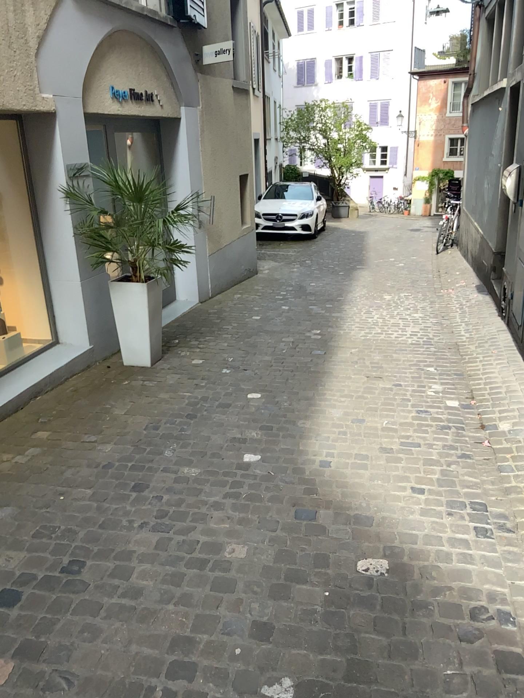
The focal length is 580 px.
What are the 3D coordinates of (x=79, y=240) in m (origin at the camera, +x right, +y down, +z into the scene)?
(-1.41, -0.78, 4.50)

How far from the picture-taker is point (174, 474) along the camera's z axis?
118 inches

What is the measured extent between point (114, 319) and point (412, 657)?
133 inches

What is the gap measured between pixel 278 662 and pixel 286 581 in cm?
38

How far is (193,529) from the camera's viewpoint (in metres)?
2.54

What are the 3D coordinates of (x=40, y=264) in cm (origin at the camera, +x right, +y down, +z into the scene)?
(-173, -60, 457)

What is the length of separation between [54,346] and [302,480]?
2.61 m

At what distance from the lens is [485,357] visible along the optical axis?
466 cm

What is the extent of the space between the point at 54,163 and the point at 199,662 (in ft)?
11.7

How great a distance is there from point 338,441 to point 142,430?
117 centimetres

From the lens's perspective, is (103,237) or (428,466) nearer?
(428,466)

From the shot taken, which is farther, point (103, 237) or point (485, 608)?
point (103, 237)

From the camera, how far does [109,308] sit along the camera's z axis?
4.97 metres

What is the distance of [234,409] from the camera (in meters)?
3.82

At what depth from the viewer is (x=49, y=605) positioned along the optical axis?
2096mm

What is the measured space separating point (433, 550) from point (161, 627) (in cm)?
113

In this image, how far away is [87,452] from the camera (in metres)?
3.23

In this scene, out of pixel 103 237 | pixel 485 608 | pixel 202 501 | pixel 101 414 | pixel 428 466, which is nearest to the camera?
pixel 485 608

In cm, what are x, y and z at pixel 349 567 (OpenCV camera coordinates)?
(35, 89, 229)

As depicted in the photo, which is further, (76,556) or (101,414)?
(101,414)

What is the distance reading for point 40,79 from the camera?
3.94 meters

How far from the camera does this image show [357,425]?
3.56 m

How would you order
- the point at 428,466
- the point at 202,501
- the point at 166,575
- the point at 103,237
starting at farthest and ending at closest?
1. the point at 103,237
2. the point at 428,466
3. the point at 202,501
4. the point at 166,575
